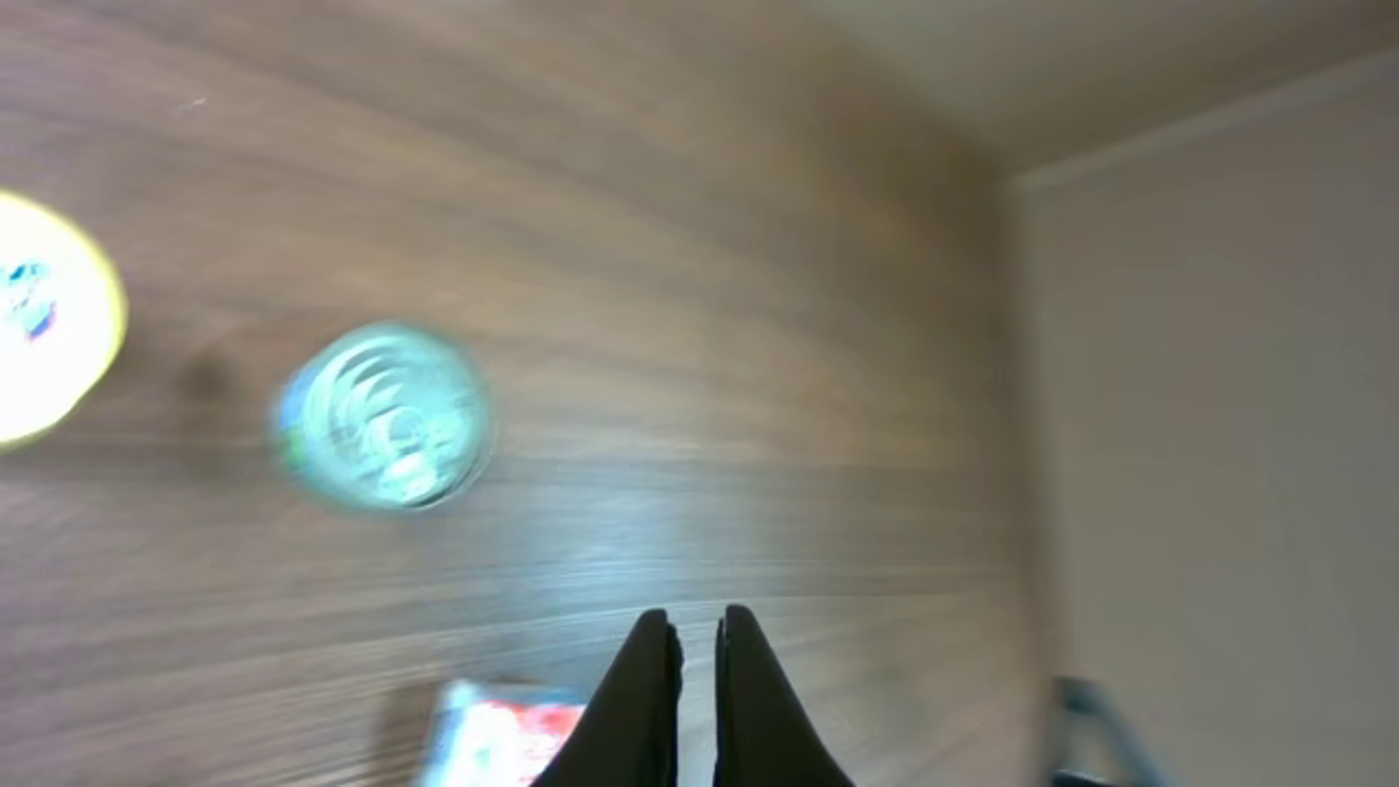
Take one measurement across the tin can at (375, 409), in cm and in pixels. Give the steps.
Real span: about 7.3 cm
Edges: (326, 347), (446, 498)
Span in pixels = sqrt((446 - 326)^2 + (498 - 347)^2) = 193 px
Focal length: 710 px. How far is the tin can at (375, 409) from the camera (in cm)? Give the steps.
Depth = focal length * real span / span in pixels = 710 * 7.3 / 193 = 26.9 cm
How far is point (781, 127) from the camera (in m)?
0.55
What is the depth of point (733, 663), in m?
0.08
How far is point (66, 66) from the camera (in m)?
0.24
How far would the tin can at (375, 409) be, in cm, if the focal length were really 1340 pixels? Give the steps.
Depth = focal length * real span / span in pixels = 1340 * 7.3 / 193 = 50.7 cm
